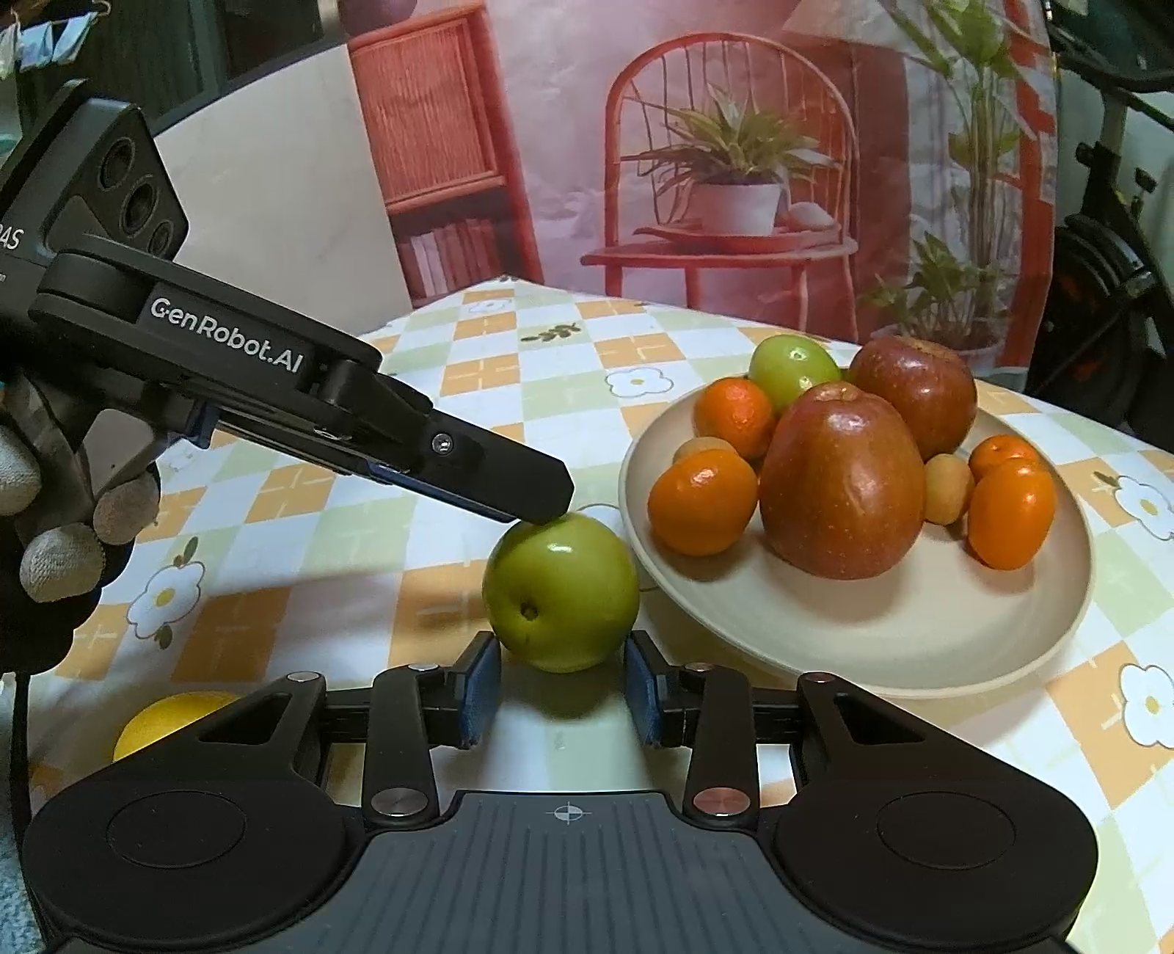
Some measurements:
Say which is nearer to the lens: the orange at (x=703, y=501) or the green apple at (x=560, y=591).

the green apple

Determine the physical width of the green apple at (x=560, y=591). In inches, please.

1.6 in

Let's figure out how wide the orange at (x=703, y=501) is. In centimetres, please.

3.4 cm

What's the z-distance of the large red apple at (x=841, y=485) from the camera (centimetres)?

14.6 cm

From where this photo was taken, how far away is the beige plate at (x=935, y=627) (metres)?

0.151 m

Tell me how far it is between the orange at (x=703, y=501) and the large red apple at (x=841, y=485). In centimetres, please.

4.8 cm

